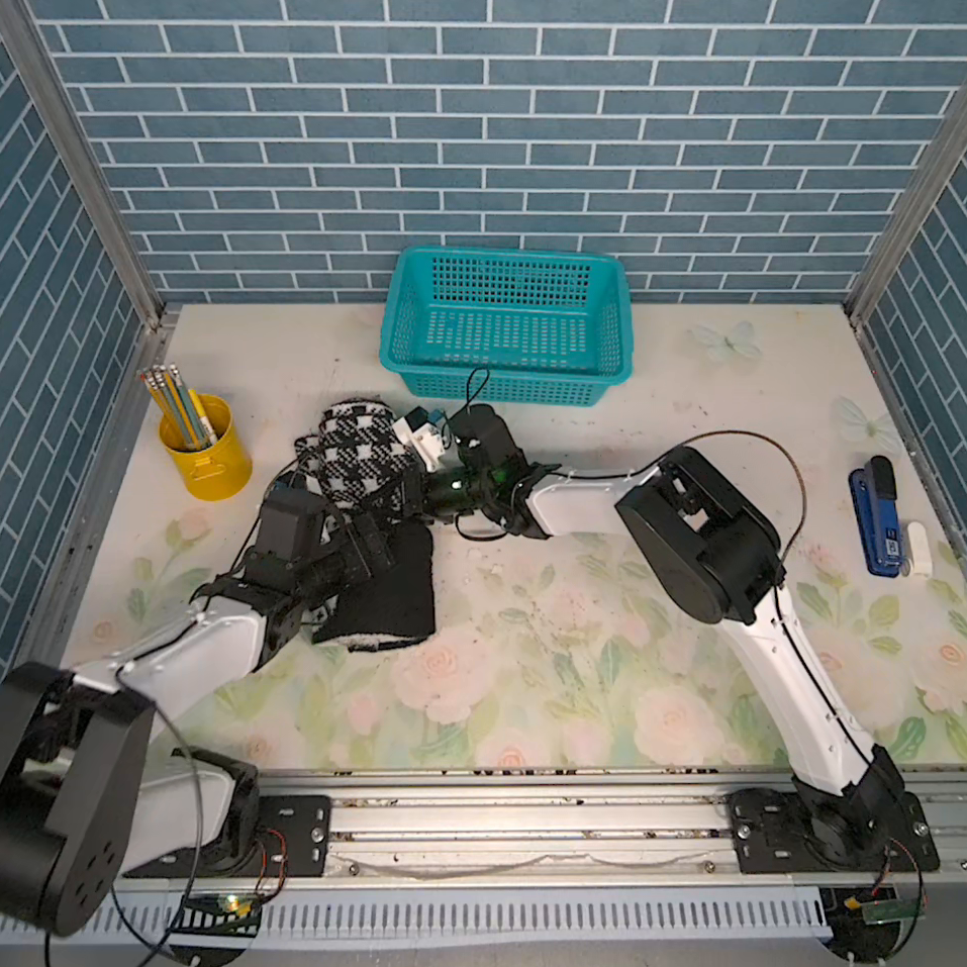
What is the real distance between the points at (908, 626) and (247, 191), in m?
1.05
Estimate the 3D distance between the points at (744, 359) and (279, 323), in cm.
75.1
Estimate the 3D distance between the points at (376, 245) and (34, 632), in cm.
70.3
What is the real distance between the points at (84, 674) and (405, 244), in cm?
81.4
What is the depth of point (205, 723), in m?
0.83
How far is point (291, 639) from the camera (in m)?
0.68
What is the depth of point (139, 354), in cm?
122.8
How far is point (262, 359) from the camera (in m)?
1.18
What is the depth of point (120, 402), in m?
1.17
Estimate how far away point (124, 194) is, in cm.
109.8
